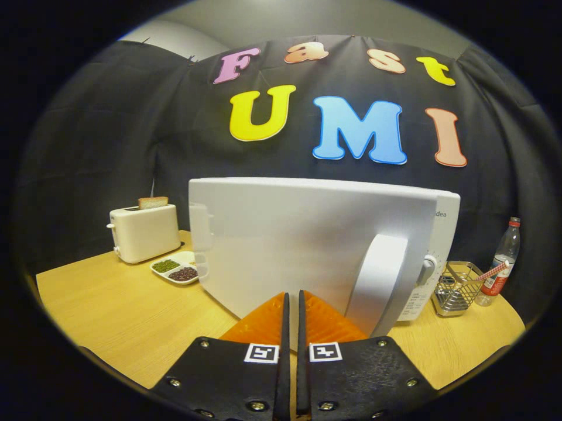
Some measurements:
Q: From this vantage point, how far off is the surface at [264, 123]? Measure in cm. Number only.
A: 68.1
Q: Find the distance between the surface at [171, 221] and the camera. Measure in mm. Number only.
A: 518
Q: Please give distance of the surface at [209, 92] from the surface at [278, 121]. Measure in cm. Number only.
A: 48.1
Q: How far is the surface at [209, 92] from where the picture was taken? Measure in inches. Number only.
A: 29.7
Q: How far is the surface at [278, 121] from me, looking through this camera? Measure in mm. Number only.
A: 663
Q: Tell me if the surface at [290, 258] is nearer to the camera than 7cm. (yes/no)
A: no
